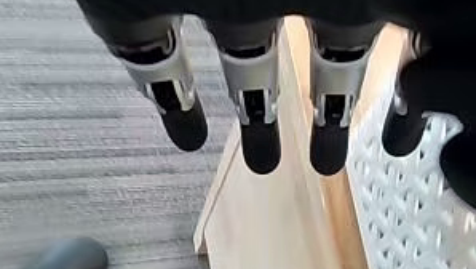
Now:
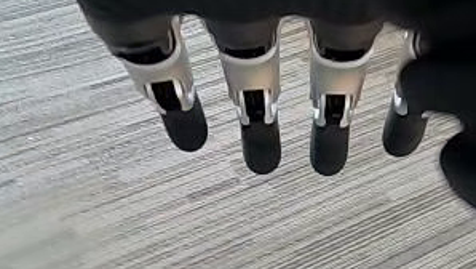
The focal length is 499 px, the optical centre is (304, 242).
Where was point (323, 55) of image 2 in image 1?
on the gripper
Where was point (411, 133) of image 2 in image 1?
on the gripper
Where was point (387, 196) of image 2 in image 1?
hidden
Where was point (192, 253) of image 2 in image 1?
out of view
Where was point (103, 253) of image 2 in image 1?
out of view
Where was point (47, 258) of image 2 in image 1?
out of view
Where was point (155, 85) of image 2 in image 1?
on the gripper
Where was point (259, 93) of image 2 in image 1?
on the gripper
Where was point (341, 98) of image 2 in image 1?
on the gripper
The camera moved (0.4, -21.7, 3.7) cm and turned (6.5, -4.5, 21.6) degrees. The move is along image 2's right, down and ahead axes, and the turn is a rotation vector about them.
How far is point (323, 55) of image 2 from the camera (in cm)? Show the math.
Match in image 1: it moves with the camera, so can't triangulate
Estimated depth ≈ 14.0 cm
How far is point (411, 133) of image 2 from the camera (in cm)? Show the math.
Match in image 1: it moves with the camera, so can't triangulate
Estimated depth ≈ 16.2 cm
